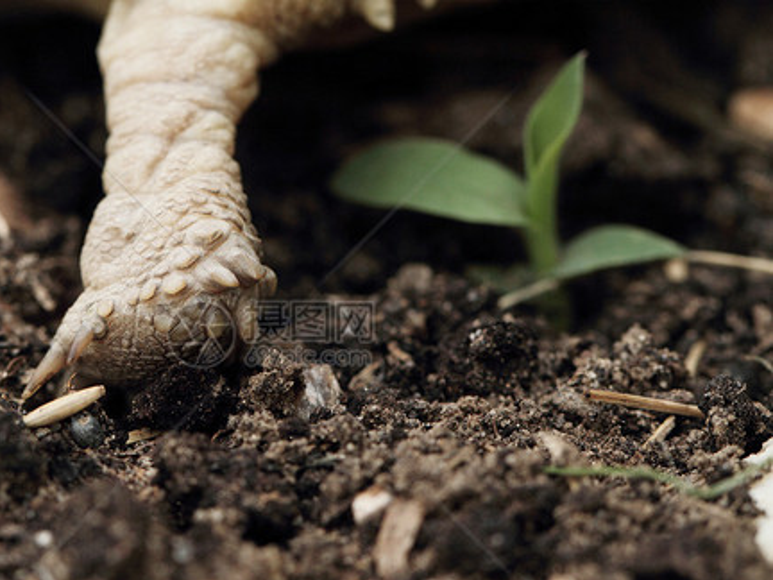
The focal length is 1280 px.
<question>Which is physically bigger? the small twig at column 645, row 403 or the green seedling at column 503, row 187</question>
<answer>The green seedling.</answer>
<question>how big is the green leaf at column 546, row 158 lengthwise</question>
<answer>0.028 m.</answer>
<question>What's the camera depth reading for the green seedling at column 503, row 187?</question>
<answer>0.174 m.</answer>
